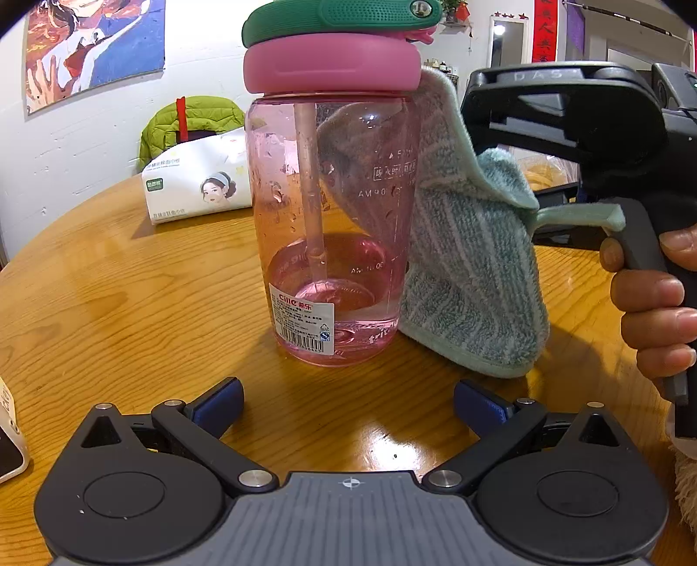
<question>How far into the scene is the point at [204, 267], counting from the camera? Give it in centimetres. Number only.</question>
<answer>24</answer>
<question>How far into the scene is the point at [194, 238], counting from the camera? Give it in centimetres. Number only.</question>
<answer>28</answer>
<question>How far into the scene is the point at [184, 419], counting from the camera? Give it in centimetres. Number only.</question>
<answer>8</answer>
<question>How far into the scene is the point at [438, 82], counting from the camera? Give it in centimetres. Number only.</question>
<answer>10</answer>
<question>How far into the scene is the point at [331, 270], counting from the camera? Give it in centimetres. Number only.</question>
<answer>13</answer>
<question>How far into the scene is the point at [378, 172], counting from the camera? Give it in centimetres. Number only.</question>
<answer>11</answer>
